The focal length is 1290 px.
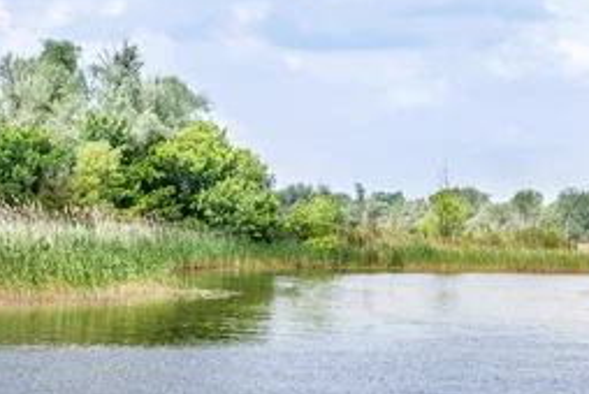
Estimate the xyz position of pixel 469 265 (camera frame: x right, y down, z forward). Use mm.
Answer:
(10028, 3890, 74972)

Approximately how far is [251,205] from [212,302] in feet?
124

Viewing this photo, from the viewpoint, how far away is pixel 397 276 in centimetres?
6371

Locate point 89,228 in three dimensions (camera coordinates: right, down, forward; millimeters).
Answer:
(-6944, 1051, 43806)

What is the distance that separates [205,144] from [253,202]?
4.41m

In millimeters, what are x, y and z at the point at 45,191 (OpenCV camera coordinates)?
(-13069, -308, 67707)

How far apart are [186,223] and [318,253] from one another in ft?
25.2

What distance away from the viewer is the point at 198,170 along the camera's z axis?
242ft

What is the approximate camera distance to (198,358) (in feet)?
75.4

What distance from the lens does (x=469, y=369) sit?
22.5m

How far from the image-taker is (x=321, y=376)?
68.9ft

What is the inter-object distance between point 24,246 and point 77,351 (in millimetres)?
11453

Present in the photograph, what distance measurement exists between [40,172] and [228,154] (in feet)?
37.5

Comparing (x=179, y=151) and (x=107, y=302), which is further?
(x=179, y=151)

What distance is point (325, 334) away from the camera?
2841 cm

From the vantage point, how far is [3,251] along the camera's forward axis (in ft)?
109

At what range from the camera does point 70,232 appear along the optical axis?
3852 centimetres

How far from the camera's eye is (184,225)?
68437 mm

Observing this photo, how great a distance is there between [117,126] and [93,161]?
5566 mm
